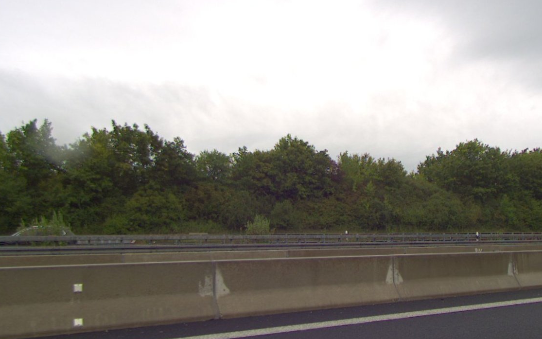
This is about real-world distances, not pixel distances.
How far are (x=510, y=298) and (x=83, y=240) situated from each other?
66.6 feet

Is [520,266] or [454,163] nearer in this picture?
[520,266]

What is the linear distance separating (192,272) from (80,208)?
46.1 metres

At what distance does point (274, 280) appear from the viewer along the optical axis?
7473 millimetres

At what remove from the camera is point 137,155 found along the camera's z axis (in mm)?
52287

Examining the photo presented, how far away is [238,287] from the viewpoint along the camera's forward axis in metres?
7.18

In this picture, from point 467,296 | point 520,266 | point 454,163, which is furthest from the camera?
point 454,163

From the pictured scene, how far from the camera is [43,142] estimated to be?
2097 inches

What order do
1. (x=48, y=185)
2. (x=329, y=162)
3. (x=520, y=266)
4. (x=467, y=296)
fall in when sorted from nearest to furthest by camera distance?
(x=467, y=296)
(x=520, y=266)
(x=48, y=185)
(x=329, y=162)

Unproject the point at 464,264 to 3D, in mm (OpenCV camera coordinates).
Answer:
(4017, 1889, 9612)

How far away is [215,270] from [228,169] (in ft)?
178

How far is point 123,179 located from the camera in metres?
51.7

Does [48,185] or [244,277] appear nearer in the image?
[244,277]

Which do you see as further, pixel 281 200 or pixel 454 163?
pixel 454 163

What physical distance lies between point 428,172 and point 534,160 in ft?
57.8

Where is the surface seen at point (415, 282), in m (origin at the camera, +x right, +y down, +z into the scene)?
(2.74, 2.04, 8.79)

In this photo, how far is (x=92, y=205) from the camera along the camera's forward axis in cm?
4974

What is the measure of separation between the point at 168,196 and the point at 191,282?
46321 millimetres

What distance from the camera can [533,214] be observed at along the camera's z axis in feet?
233

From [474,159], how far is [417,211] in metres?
15.8

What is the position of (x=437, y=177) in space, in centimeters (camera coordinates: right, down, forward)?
(2573, 118, 7289)

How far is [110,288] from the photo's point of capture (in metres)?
6.33

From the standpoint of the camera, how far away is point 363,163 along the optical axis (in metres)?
70.5
